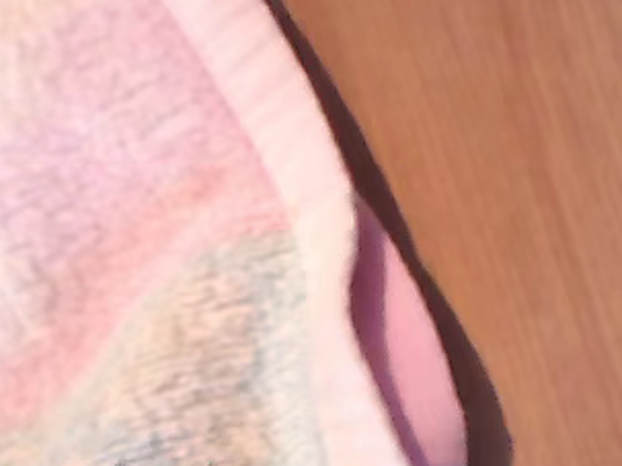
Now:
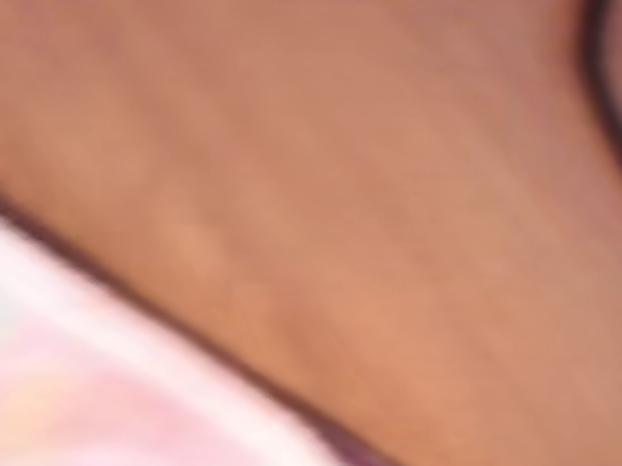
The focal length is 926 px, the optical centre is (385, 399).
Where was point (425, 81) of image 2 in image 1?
out of view
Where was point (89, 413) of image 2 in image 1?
out of view
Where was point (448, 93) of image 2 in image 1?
out of view
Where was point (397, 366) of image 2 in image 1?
[414, 144]
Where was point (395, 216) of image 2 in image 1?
out of view
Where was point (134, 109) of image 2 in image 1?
out of view
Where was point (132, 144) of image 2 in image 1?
out of view
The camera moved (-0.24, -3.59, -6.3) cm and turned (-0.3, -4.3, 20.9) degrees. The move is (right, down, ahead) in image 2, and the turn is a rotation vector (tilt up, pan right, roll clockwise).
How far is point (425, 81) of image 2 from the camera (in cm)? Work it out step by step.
In image 1: out of view, so can't triangulate
Depth by eye ≈ 22.2 cm
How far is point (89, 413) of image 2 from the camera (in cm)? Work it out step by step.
In image 1: out of view, so can't triangulate
Depth by eye ≈ 23.4 cm
